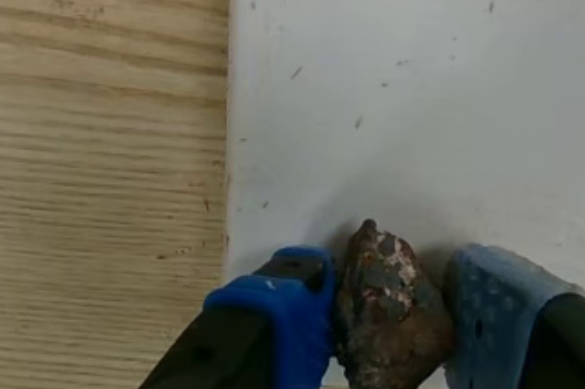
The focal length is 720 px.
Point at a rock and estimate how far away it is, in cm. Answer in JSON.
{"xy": [392, 320], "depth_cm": 12.4}
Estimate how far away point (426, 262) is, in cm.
12.3
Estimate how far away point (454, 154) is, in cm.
10.7
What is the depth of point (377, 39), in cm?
9.8
